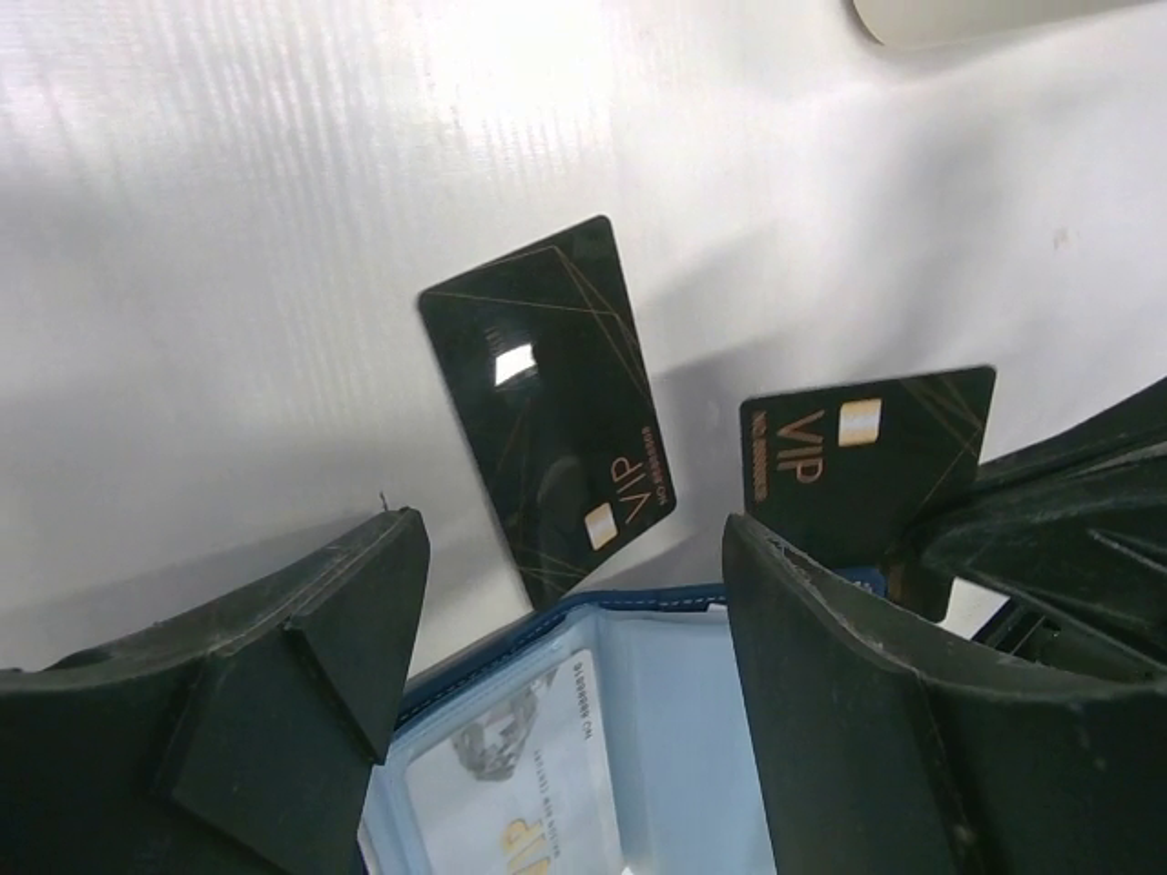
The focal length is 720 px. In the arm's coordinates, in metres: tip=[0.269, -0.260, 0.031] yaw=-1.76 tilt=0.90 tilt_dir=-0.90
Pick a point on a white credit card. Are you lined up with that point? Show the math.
White credit card: at (507, 793)
Going straight down, the gripper lands at: (501, 487)
Offset right in the picture ~ -0.007 m
Offset up in the picture ~ -0.078 m
Picture right, in the arm's axes = (cos(yaw), sin(yaw)) = (cos(-1.76), sin(-1.76)) = (-0.188, -0.982)
Picture up, in the arm's axes = (-sin(yaw), cos(yaw)) = (0.982, -0.188)
Move = offset right * picture right + offset up * picture up = -0.007 * (-0.188, -0.982) + (-0.078) * (0.982, -0.188) = (-0.075, 0.022) m
Target = tip + move = (0.269, -0.260) + (-0.075, 0.022) = (0.194, -0.238) m
Length of the move = sqrt((-0.075)**2 + 0.022**2) = 0.078 m
Lined up (within 0.02 m)? 0.078 >= 0.02, so no
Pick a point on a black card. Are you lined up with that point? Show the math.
Black card: at (533, 332)
Going straight down, the gripper lands at: (501, 487)
Offset right in the picture ~ 0.009 m
Offset up in the picture ~ 0.035 m
Picture right, in the arm's axes = (cos(yaw), sin(yaw)) = (cos(-1.76), sin(-1.76)) = (-0.188, -0.982)
Picture up, in the arm's axes = (-sin(yaw), cos(yaw)) = (0.982, -0.188)
Move = offset right * picture right + offset up * picture up = 0.009 * (-0.188, -0.982) + 0.035 * (0.982, -0.188) = (0.033, -0.015) m
Target = tip + move = (0.269, -0.260) + (0.033, -0.015) = (0.302, -0.275) m
Length of the move = sqrt(0.033**2 + (-0.015)**2) = 0.036 m
Lined up (within 0.02 m)? 0.036 >= 0.02, so no
